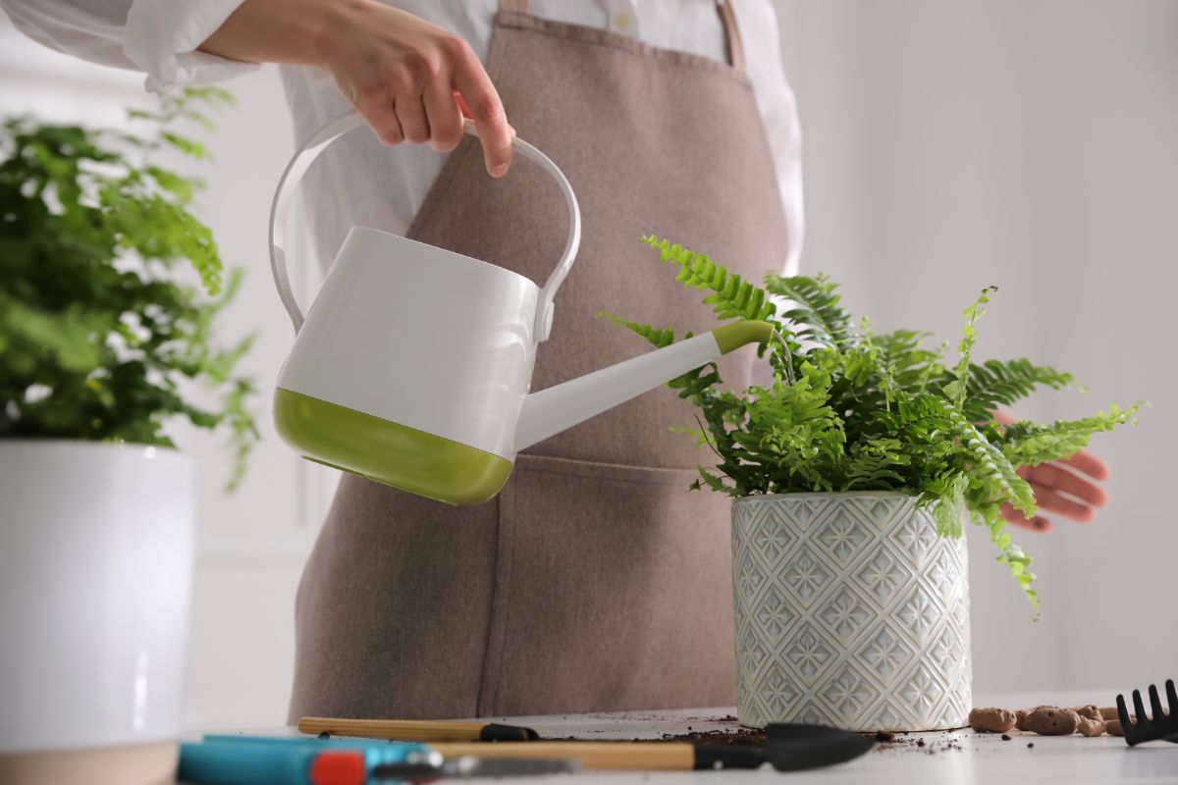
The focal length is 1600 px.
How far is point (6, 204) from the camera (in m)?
0.628
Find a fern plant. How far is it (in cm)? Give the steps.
Pixel: (868, 411)
Edges: (609, 317), (1061, 458)
Apparent size = √((1061 - 609)² + (458 - 317)²) = 473 px
True size ≈ 27.1 cm
Distance = focal length · true size / apparent size = 1600 · 27.1 / 473 = 91.7 cm
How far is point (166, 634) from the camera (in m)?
0.646
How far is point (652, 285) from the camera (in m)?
1.194
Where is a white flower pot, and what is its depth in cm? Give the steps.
Pixel: (848, 612)
Edges: (735, 501), (961, 725)
Apparent size = √((961 - 735)² + (725 - 501)²) = 318 px
True size ≈ 17.6 cm
Distance = focal length · true size / apparent size = 1600 · 17.6 / 318 = 88.6 cm
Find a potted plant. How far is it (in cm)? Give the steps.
Pixel: (861, 500)
Edges: (832, 284), (889, 726)
Apparent size = √((889 - 832)² + (726 - 284)²) = 446 px
True size ≈ 24.9 cm
Distance = focal length · true size / apparent size = 1600 · 24.9 / 446 = 89.3 cm
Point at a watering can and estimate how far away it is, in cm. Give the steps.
Pixel: (440, 354)
Edges: (294, 340), (765, 340)
Apparent size = 765 - 294 = 471 px
True size ≈ 25.0 cm
Distance = focal length · true size / apparent size = 1600 · 25.0 / 471 = 84.9 cm
